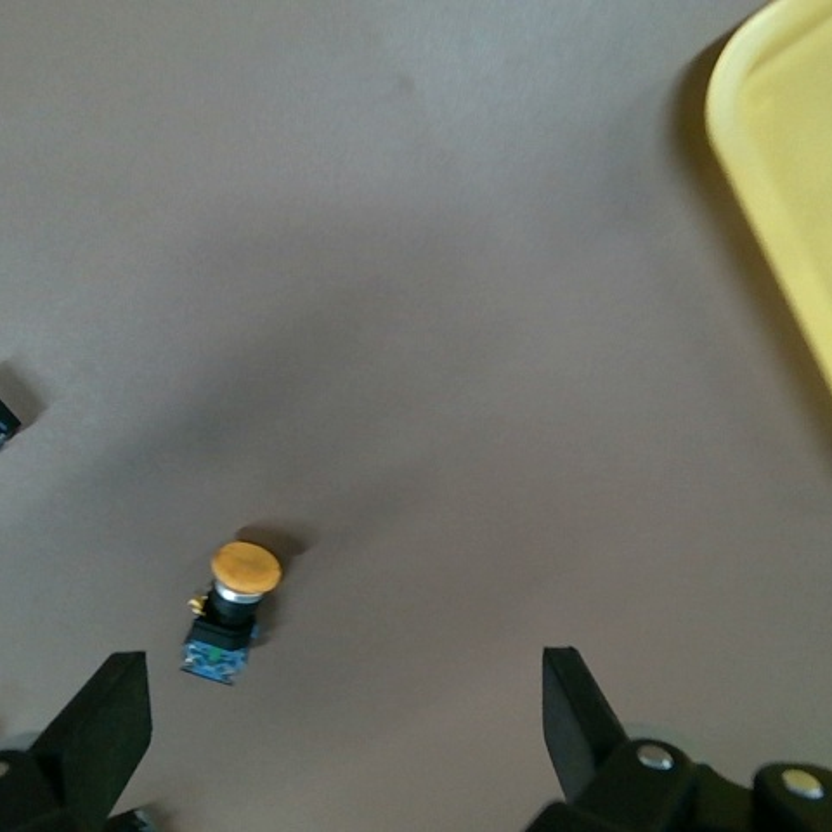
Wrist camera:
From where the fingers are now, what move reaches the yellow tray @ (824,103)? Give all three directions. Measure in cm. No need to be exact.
22 to the right, 19 up, 17 forward

